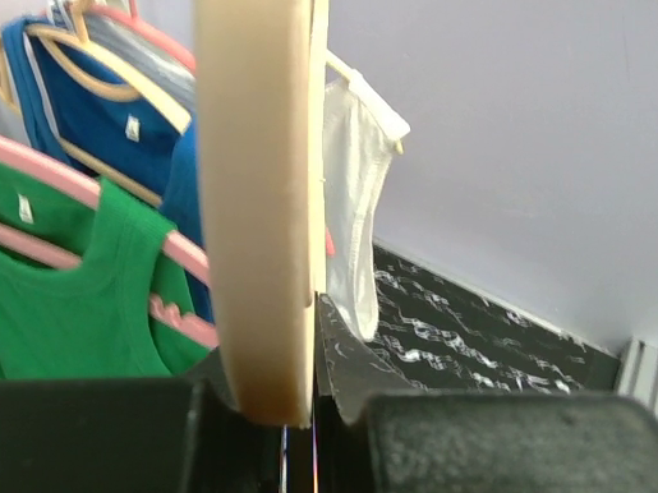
The spot at 409,256 is at a depth of 91.7 cm.
The spot at 409,256 and the spot at 519,381 are 28.3 cm apart.
The estimated depth of the spot at 27,68 from the camera is 40.0 cm.
The spot at 433,91 and the spot at 36,216 are 60.1 cm apart.
The distance between the lens and the spot at 36,216 is 34.6 cm.
Of the spot at 519,381 and the spot at 91,434, the lower depth value goes to the spot at 91,434.
Judging by eye, the spot at 504,36 is 67.0 cm from the camera.
